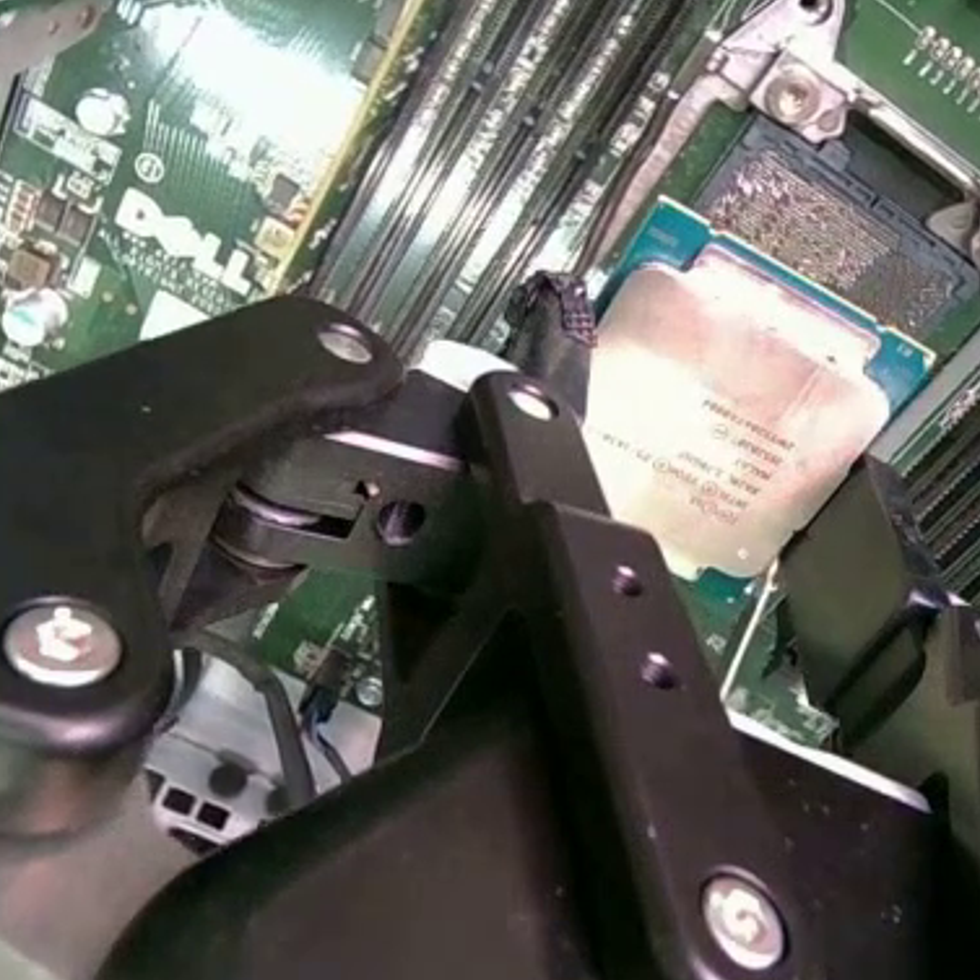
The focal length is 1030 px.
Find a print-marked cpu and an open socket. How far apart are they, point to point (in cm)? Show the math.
Print-marked cpu: pixel (752, 440), depth ≈ 15.2 cm
Open socket: pixel (853, 219), depth ≈ 18.3 cm
Difference across the image ≈ 4.7 cm
Depth difference = 18.3 − 15.2 = 3.1 cm
Straight-line distance = √(difference across the image² + depth difference²) = √(4.7² + 3.1²) = 5.6 cm
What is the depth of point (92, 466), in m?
0.076
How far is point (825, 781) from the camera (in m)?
0.092
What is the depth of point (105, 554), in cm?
7.0
